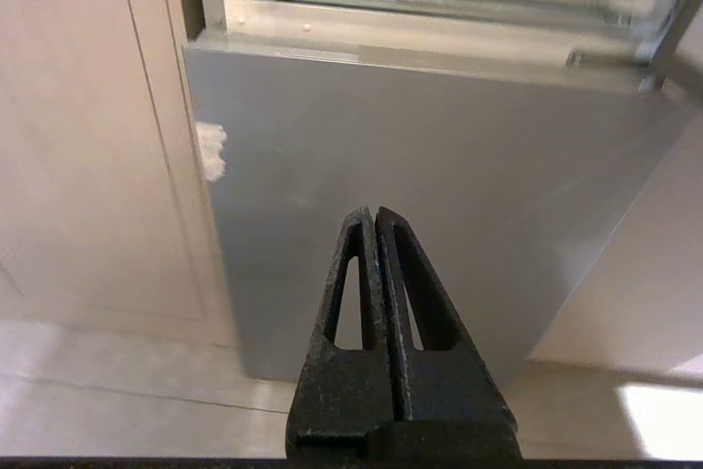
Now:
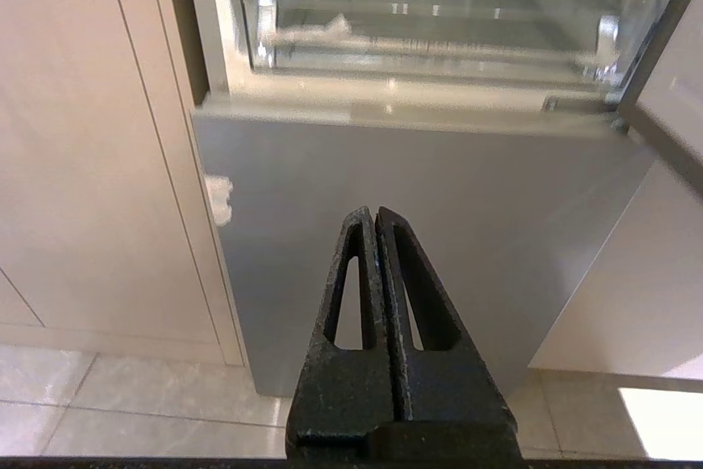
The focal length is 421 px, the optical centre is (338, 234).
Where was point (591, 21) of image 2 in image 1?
out of view
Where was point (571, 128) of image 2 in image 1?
[598, 81]
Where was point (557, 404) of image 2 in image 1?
[556, 399]
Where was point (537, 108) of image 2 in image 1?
[561, 63]
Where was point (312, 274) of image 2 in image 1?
[307, 242]
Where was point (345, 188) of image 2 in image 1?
[348, 141]
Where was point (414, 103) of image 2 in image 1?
[428, 49]
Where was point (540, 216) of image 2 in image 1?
[557, 183]
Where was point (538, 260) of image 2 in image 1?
[551, 234]
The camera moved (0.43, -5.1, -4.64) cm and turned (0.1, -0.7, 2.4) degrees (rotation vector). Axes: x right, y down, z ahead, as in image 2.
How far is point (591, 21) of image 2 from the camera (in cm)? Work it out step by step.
Match in image 1: out of view, so can't triangulate
Depth ≈ 46.3 cm
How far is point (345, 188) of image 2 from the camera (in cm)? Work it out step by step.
Match in image 1: (348, 141)
Lens distortion: small
With the camera's turn undone = (348, 141) rotated by (-0.1, 0.7, -2.4) degrees = (349, 141)
Parallax in y = 141 - 188 = -47 px
Pixels from centre = 141 - 234 = -93 px
Depth = (focal length × move down - pixels from centre × move ahead) / parallax = (421 × (-5.1) - (-93) × (-4.64)) / (-47) = (-2147.1 - 431.52) / (-47) = -2578.62 / (-47) = 54.9 cm
